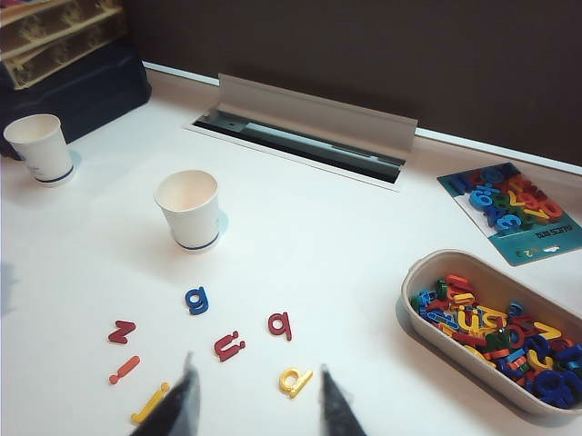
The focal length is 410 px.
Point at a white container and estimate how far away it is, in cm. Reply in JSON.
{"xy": [186, 195], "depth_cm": 52.0}
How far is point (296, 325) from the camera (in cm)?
44.6
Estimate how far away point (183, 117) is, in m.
0.751
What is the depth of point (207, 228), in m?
0.493
